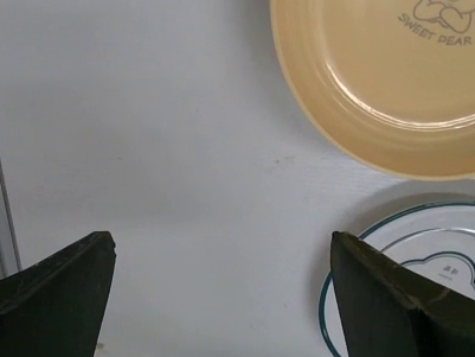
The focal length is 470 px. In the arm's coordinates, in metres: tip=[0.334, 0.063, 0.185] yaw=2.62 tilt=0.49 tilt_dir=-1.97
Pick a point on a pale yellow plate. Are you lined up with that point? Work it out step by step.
Pale yellow plate: at (442, 26)
Where the gripper would land: (243, 116)
Gap right in the image ≈ 0.112 m
Gap up in the image ≈ 0.055 m
Image right, in the arm's axes = (cos(yaw), sin(yaw)) = (cos(2.62), sin(2.62)) = (-0.867, 0.498)
Image up, in the arm's axes = (-sin(yaw), cos(yaw)) = (-0.498, -0.867)
Move = gap right × image right + gap up × image up = 0.112 × (-0.867, 0.498) + 0.055 × (-0.498, -0.867) = (-0.124, 0.008) m
Target = tip + move = (0.334, 0.063) + (-0.124, 0.008) = (0.210, 0.071) m
Distance to move = √((-0.124)² + 0.008²) = 0.124 m
Lined up (within 0.02 m)? 0.124 ≥ 0.02, so no
